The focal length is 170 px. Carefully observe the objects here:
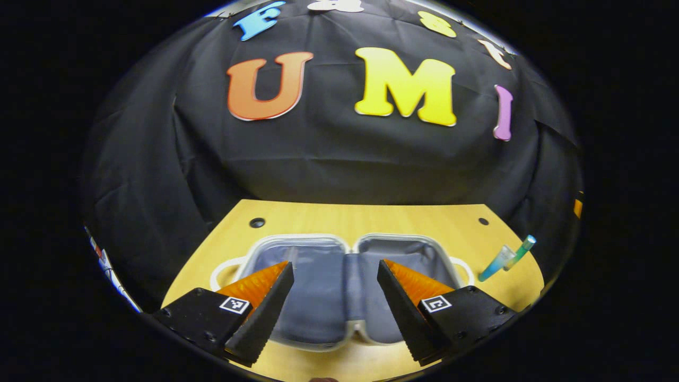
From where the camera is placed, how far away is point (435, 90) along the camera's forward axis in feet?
1.244

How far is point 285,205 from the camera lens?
22.00 inches

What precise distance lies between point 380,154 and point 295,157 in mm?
262

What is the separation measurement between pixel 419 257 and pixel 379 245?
0.109 metres

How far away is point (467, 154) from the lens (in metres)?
0.472

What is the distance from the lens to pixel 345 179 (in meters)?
0.535

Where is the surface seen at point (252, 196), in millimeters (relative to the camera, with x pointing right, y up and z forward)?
(-321, -15, 572)

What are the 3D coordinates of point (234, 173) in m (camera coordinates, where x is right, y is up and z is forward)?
(-0.375, 0.079, 0.523)

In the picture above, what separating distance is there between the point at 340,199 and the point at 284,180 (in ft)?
0.673

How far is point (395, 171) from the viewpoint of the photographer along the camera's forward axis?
51.8cm

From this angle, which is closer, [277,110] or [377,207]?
[277,110]

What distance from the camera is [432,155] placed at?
1.587 feet

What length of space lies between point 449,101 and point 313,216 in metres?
0.627

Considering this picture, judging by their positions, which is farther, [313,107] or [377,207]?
[377,207]

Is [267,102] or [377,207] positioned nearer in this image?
[267,102]

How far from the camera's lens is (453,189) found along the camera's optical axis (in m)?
0.544

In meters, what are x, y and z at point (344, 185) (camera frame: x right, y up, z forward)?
(0.019, 0.028, 0.544)

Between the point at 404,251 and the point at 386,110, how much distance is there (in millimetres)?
437

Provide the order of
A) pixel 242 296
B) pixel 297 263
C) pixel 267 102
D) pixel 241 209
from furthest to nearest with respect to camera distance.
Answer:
1. pixel 241 209
2. pixel 267 102
3. pixel 297 263
4. pixel 242 296

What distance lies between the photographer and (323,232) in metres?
0.445

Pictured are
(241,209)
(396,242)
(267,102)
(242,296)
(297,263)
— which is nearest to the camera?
(242,296)

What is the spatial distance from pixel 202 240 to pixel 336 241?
2.083ft

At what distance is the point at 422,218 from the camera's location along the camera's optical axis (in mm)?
511
